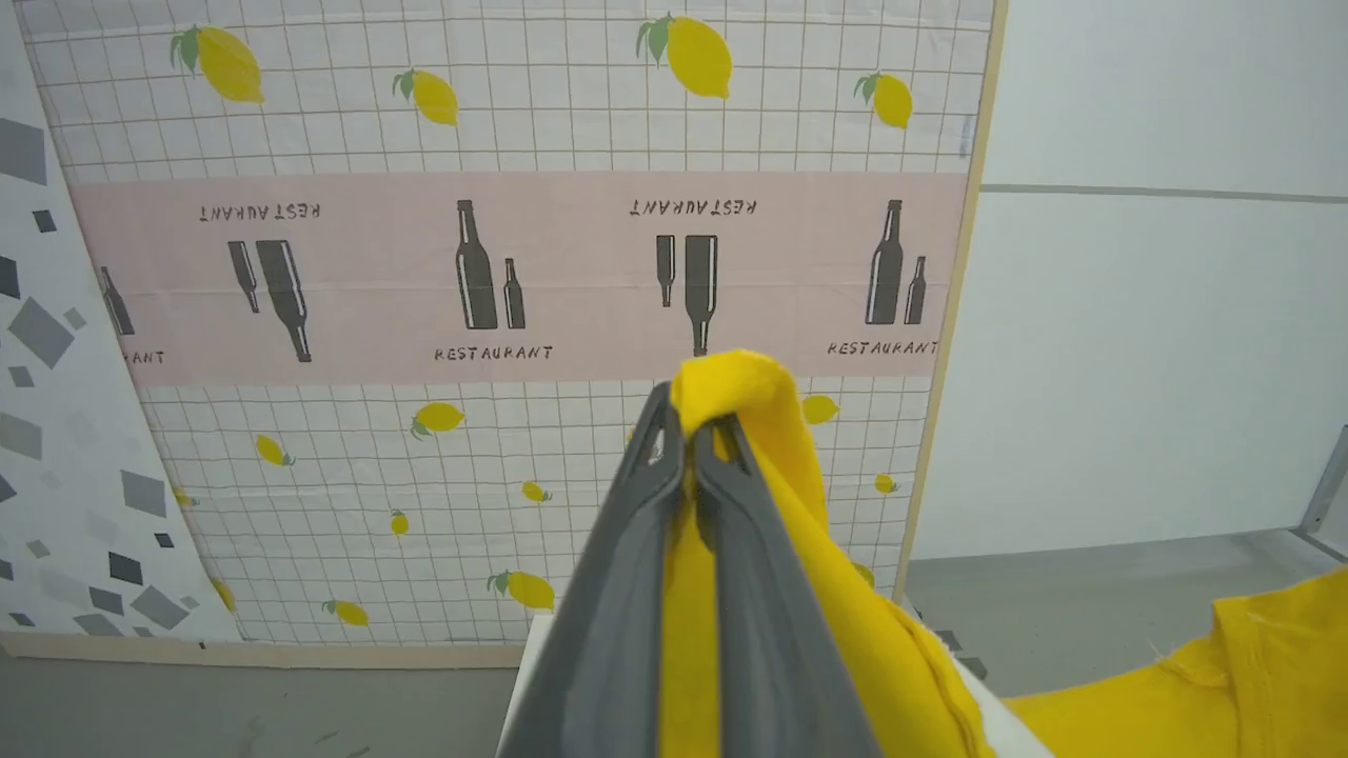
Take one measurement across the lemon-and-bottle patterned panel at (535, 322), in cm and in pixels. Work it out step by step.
Physical size: about 119.6 cm
Edge pixels: (126, 322), (939, 322)
Size in pixels = 939 - 126 = 813 px
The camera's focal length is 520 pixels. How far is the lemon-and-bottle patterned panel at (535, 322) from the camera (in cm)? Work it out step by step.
Depth = focal length * physical size / size in pixels = 520 * 119.6 / 813 = 76.5 cm
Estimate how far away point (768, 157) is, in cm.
68.3
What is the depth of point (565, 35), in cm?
62.1
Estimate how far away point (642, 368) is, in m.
0.777
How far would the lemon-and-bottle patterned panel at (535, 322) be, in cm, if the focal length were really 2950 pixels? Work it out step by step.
Depth = focal length * physical size / size in pixels = 2950 * 119.6 / 813 = 434.0 cm
